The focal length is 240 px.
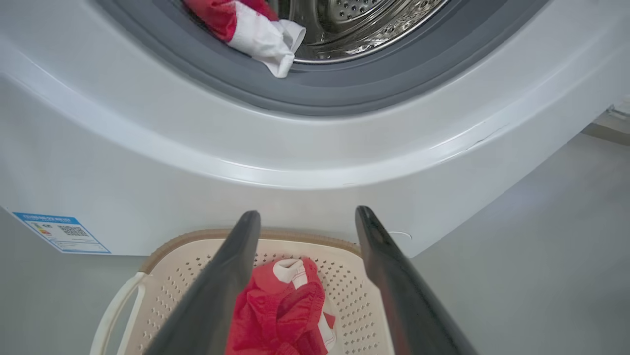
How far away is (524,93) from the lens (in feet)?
0.632

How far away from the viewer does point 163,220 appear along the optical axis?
10.57 inches

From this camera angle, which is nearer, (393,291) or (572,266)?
(393,291)

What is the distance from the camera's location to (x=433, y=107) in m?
0.205

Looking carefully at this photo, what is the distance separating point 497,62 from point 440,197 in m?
0.162

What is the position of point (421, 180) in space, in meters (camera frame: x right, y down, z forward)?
(0.114, 0.010, 0.255)

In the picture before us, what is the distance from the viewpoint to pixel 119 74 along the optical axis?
0.495 feet

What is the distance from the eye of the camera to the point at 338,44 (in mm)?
392

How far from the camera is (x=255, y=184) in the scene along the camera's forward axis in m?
0.234

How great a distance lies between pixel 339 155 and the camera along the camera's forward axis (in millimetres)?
238

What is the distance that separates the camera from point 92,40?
0.133 metres

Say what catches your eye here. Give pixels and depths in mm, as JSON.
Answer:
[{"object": "small blue label", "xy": [61, 231], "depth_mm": 270}, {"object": "steel drum", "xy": [354, 24], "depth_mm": 376}]

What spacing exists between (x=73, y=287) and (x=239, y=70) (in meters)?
0.385

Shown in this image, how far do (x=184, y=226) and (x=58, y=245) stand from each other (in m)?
0.185

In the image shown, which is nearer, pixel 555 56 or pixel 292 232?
pixel 555 56

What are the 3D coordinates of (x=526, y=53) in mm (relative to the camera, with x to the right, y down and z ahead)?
(159, -88, 172)

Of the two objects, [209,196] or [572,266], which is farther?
[572,266]

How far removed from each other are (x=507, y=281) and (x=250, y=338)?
0.489 meters
